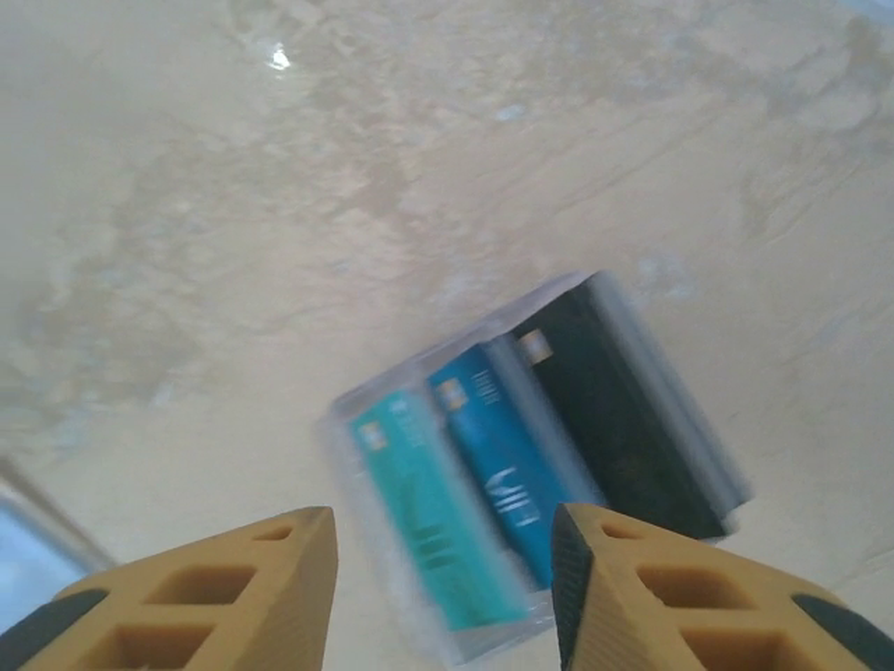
* **sensor-to-teal credit card near <454, 552> distance:** 19.4 cm
* **length (the teal credit card near <454, 552>):** 8.7 cm
